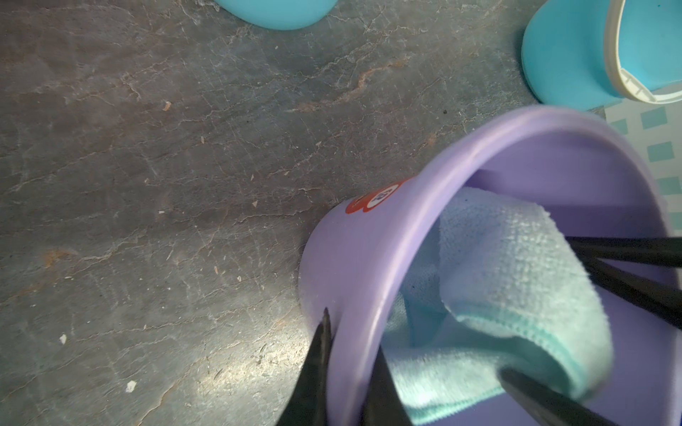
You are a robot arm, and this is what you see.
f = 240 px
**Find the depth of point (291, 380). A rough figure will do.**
23 centimeters

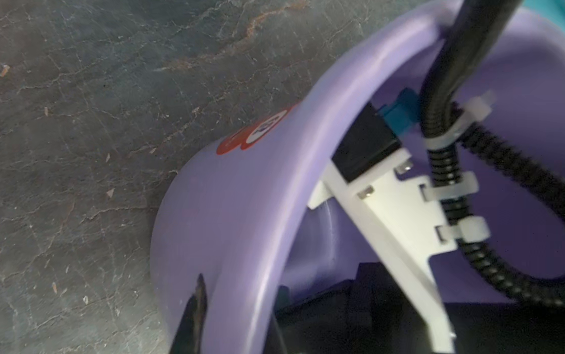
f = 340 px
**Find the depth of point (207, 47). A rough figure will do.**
28 centimeters

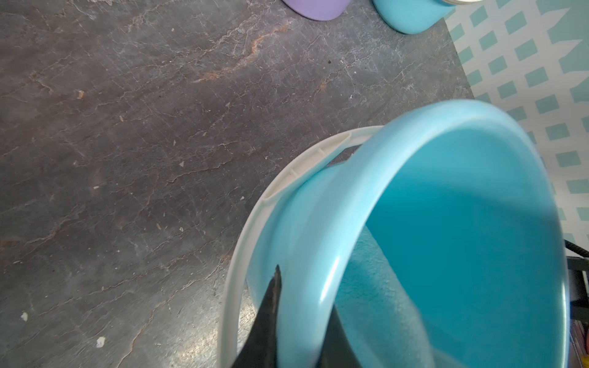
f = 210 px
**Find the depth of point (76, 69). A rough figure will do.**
21 centimeters

